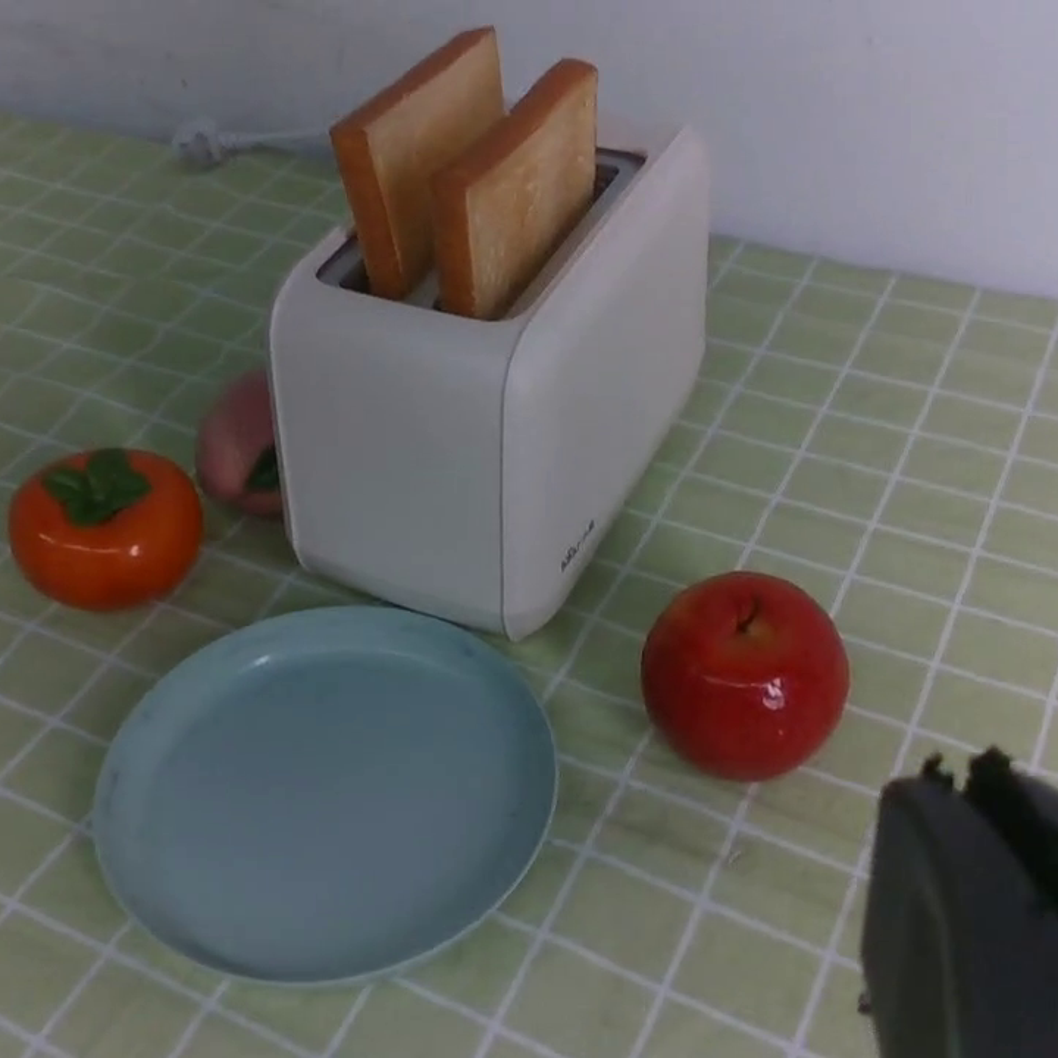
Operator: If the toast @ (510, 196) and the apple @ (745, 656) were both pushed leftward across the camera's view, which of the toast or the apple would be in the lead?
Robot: the toast
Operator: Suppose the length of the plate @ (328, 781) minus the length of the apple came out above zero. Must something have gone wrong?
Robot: no
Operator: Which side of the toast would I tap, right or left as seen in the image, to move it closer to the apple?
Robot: left
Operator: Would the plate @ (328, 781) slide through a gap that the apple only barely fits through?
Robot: no
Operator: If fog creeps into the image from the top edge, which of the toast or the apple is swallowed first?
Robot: the toast
